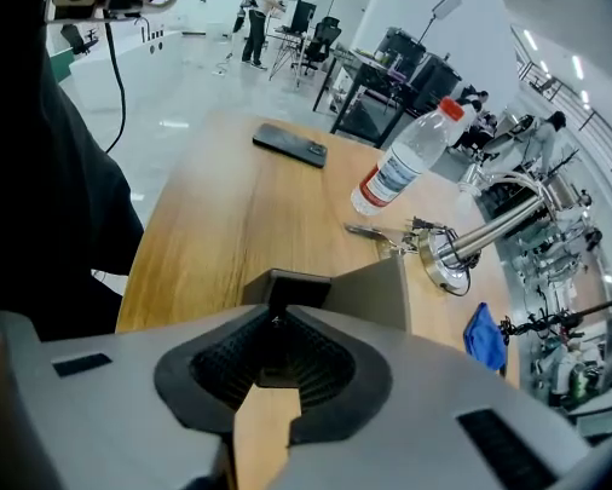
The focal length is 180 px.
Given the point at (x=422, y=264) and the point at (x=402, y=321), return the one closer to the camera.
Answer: The point at (x=402, y=321)
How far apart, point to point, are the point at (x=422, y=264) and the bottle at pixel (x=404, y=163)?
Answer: 21.8 centimeters
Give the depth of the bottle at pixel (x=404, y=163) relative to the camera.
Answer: 22.9 centimeters
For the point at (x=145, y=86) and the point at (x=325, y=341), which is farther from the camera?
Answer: The point at (x=145, y=86)
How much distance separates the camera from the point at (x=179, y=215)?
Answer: 21.3 centimeters
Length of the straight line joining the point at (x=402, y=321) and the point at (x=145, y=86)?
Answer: 312.5 centimeters
